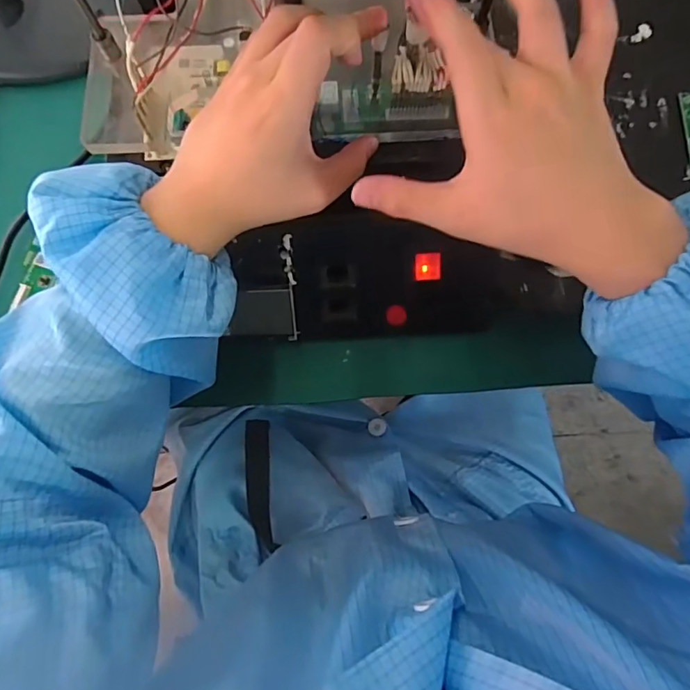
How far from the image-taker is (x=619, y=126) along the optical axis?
409mm

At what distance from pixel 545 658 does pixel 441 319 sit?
8.20 inches

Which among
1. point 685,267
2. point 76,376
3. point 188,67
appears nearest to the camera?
point 685,267

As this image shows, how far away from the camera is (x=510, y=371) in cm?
36.9

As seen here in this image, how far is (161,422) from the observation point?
31.8cm

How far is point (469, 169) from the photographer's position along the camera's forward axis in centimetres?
24.3

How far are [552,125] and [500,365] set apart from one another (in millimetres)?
187

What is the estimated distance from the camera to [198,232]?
0.263m

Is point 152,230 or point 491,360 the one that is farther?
point 491,360

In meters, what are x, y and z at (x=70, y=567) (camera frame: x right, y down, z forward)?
(-0.132, 0.104, 0.263)

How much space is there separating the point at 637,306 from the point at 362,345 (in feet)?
0.653

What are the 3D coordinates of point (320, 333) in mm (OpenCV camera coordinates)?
(-18, -12, 388)

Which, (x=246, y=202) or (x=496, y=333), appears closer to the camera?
(x=246, y=202)

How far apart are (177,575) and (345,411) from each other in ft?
0.857

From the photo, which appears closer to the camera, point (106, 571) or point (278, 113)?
point (278, 113)

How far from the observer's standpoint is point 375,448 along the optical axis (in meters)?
0.555

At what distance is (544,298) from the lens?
35.9 cm

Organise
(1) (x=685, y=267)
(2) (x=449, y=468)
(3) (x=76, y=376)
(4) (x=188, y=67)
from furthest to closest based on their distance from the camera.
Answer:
1. (2) (x=449, y=468)
2. (4) (x=188, y=67)
3. (3) (x=76, y=376)
4. (1) (x=685, y=267)

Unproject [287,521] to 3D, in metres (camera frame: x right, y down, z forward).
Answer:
(-0.055, 0.166, 0.525)

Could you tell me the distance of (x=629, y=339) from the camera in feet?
0.790

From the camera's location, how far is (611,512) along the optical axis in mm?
1056
